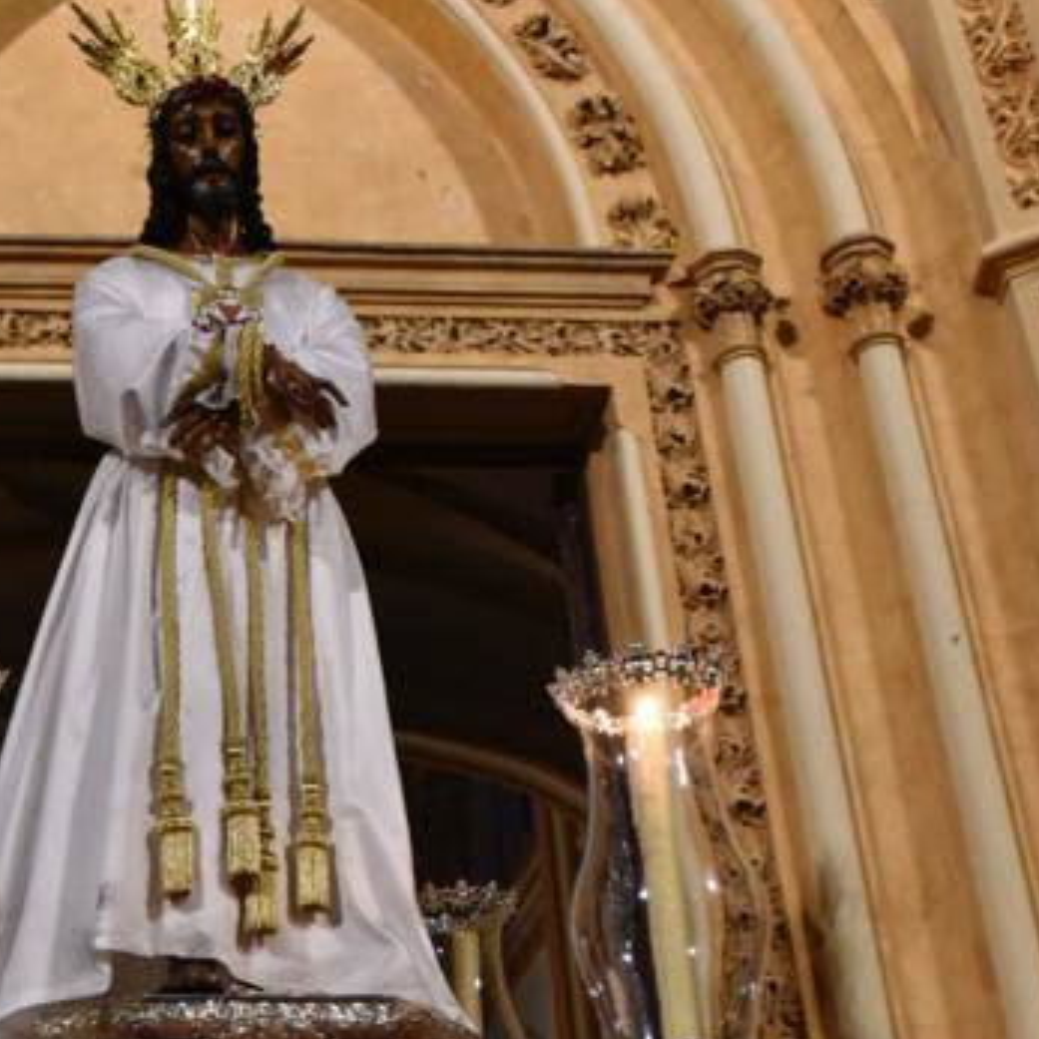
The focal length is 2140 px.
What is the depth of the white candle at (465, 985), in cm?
665.2
